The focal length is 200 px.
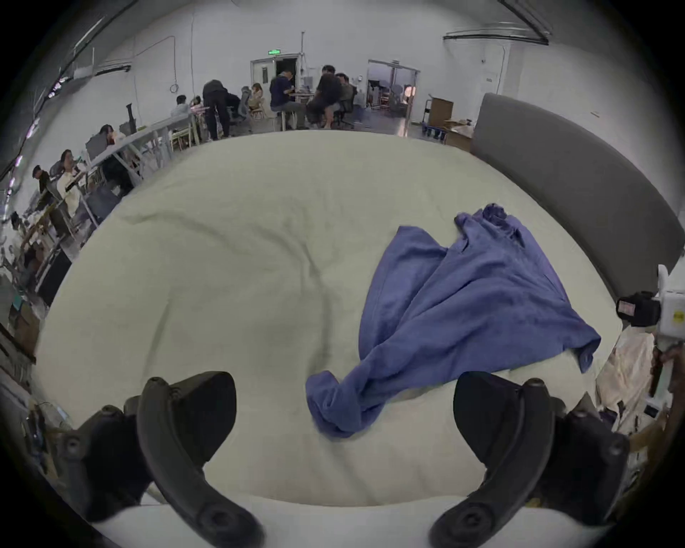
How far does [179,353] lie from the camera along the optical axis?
186 mm

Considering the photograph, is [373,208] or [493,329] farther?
[373,208]

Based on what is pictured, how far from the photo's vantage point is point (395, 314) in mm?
248

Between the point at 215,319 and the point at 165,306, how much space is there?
0.335ft

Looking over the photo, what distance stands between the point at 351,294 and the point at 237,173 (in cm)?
53.5

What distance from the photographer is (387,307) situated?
25.4 cm

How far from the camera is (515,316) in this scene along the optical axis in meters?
0.242

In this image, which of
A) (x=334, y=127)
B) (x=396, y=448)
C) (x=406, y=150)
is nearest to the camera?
(x=396, y=448)

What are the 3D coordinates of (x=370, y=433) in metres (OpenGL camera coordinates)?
(0.027, -0.155, -0.158)

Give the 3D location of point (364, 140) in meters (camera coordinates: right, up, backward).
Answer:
(0.106, 0.679, -0.877)

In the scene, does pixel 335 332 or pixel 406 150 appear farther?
pixel 406 150

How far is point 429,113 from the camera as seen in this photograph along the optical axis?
12.812 feet

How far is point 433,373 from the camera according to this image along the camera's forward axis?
0.194 metres

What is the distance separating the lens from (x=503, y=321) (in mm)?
239

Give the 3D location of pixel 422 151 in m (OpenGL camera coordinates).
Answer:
(0.394, 0.615, -0.843)

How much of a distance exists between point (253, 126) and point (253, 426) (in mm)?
5342

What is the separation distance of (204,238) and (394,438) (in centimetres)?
42.0

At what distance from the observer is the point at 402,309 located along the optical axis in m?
0.254

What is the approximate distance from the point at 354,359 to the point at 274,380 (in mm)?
89

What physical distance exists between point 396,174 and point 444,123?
17.157ft

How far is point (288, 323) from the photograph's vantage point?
0.761 ft

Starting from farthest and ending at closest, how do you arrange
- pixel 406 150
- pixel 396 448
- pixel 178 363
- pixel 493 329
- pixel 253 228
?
pixel 406 150
pixel 253 228
pixel 493 329
pixel 178 363
pixel 396 448

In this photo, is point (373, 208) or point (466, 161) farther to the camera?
point (466, 161)
